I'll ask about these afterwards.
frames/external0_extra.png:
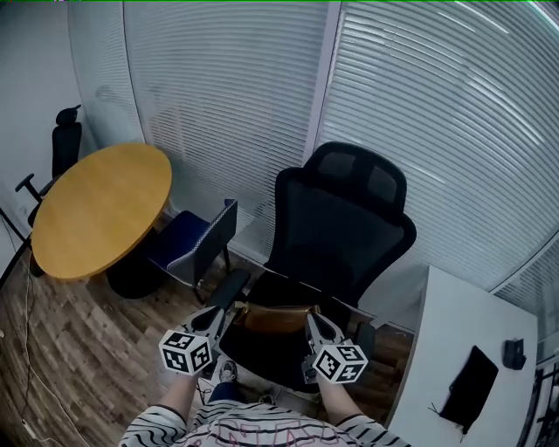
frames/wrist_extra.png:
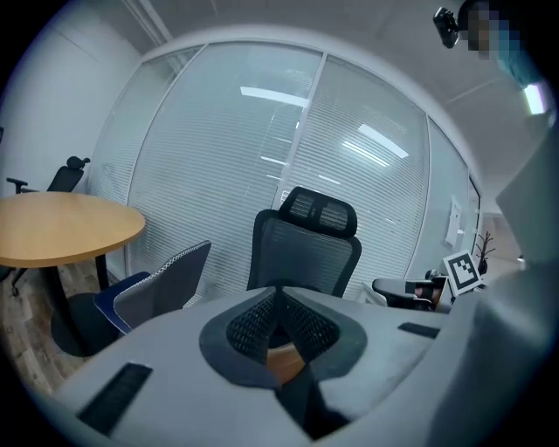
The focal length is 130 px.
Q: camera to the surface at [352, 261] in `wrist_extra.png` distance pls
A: about 58.3 cm
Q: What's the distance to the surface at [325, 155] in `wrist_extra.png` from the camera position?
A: about 67.4 cm
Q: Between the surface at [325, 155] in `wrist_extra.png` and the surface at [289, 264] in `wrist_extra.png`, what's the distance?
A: about 61.5 cm
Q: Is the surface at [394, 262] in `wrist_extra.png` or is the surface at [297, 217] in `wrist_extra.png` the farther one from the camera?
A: the surface at [394, 262] in `wrist_extra.png`
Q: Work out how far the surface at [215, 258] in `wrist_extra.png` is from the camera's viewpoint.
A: about 71.9 cm
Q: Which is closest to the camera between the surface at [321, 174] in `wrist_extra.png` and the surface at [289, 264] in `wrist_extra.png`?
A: the surface at [289, 264] in `wrist_extra.png`
